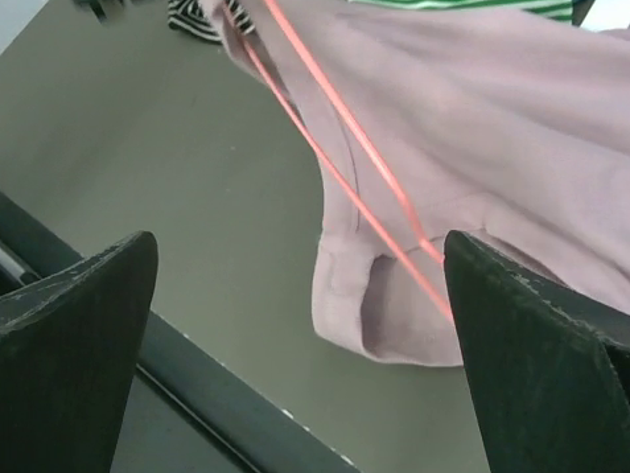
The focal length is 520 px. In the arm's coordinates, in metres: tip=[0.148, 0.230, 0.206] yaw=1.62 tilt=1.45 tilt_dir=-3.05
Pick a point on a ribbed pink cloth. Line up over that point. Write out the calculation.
Ribbed pink cloth: pixel (567, 144)
Where the gripper would land: (414, 374)
Offset right in the picture ≈ 0.107 m
Offset up in the picture ≈ 0.108 m
Picture right, in the arm's axes = (cos(yaw), sin(yaw)) = (cos(1.62), sin(1.62)) = (-0.049, 0.999)
Picture up, in the arm's axes = (-sin(yaw), cos(yaw)) = (-0.999, -0.049)
Move = offset right × picture right + offset up × picture up = 0.107 × (-0.049, 0.999) + 0.108 × (-0.999, -0.049) = (-0.113, 0.102) m
Goal = tip + move = (0.148, 0.230) + (-0.113, 0.102) = (0.035, 0.332) m
Distance to move = √((-0.113)² + 0.102²) = 0.152 m
Lined up to begin with (within 0.02 m)? 0.152 ≥ 0.02, so no
